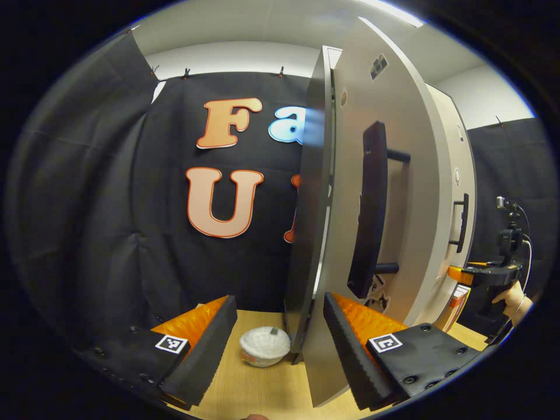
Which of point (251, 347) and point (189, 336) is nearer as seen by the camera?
point (189, 336)

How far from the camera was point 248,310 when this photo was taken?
32.56 inches

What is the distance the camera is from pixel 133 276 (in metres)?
0.667

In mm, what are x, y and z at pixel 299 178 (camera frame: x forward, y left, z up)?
(709, -75, 140)

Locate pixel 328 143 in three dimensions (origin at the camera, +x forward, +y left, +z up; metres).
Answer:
(0.356, -0.100, 0.158)

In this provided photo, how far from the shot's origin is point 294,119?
801 millimetres

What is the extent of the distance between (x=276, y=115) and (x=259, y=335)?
998 mm

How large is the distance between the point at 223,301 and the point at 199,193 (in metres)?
0.747

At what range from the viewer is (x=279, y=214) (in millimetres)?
793

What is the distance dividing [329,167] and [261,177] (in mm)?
464

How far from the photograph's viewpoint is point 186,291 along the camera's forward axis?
0.831m

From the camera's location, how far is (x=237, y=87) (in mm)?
832

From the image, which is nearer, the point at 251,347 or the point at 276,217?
the point at 251,347

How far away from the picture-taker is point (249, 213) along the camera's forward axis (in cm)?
78.9

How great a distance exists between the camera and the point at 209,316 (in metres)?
0.100

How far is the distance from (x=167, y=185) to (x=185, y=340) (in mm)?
934

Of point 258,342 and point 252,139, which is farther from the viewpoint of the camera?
point 252,139
